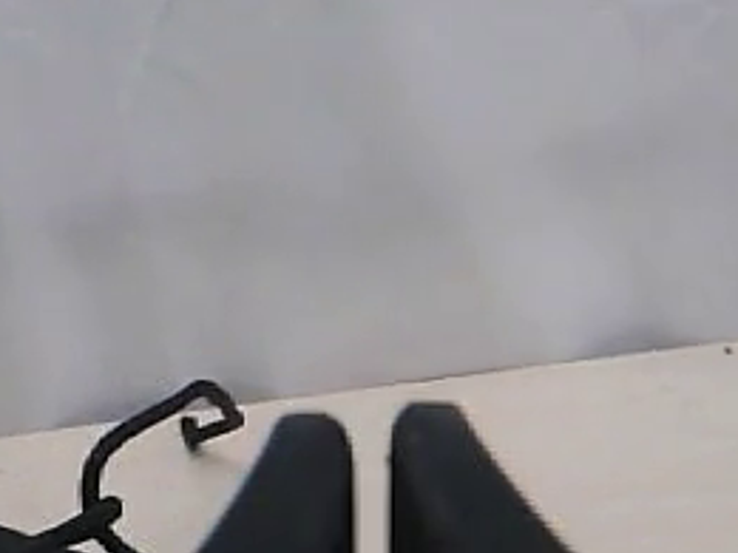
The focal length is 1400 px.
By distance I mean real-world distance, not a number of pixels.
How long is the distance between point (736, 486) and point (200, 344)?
294mm

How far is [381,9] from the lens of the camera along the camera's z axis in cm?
69.5

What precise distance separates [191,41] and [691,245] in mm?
279

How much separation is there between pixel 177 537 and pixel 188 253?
0.166 m

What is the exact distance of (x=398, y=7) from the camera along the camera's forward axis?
694 millimetres

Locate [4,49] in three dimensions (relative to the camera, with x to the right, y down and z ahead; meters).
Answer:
(-0.188, -0.117, 0.709)

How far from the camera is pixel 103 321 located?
29.87 inches

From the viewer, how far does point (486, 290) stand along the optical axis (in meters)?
0.745

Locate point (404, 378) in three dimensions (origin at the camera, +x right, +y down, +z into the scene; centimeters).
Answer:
(1.9, 5.5, 76.2)

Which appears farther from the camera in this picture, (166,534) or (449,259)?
(449,259)

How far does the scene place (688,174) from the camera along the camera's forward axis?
721 mm

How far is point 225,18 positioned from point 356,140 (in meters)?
0.092

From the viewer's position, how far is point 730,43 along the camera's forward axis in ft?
2.280

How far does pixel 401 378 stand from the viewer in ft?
2.500

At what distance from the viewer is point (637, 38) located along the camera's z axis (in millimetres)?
696

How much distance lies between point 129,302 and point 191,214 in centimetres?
6.2

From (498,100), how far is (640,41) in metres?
0.076

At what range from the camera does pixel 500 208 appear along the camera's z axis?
0.729m

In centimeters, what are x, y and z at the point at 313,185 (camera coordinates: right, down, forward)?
(-2.9, -4.7, 72.7)

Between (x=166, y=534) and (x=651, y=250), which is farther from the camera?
(x=651, y=250)
